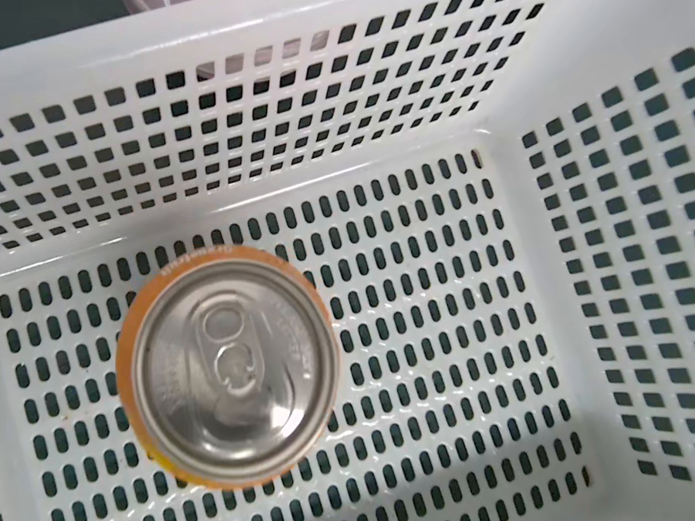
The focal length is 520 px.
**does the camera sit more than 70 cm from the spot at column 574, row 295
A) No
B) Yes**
A) No

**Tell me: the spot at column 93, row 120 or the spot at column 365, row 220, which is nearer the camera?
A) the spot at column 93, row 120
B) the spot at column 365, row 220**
A) the spot at column 93, row 120

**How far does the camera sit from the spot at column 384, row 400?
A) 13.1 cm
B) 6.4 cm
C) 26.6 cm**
C) 26.6 cm

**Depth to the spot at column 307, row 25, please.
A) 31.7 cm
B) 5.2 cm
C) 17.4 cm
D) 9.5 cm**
C) 17.4 cm

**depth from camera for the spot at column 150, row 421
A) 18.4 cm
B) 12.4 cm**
B) 12.4 cm

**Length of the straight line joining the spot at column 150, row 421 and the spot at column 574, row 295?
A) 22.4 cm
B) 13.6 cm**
A) 22.4 cm

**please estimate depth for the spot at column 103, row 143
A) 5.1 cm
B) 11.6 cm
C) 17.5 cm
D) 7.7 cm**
C) 17.5 cm

